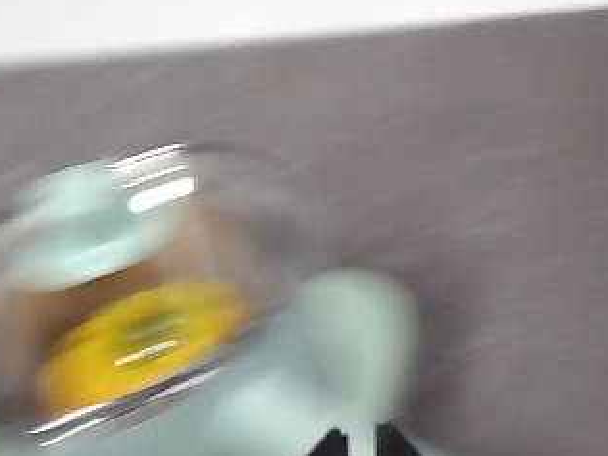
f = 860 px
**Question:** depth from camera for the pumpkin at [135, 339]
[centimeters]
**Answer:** About 37.7cm from the camera.

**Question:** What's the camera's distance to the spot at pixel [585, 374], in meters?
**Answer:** The camera is 0.431m from the spot at pixel [585, 374].

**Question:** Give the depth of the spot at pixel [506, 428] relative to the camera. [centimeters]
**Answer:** It's 41.9cm away.

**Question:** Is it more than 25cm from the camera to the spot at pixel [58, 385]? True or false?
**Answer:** true

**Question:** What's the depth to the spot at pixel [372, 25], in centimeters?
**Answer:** It's roughly 77.6cm from the lens.

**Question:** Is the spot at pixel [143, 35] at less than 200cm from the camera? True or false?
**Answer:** true

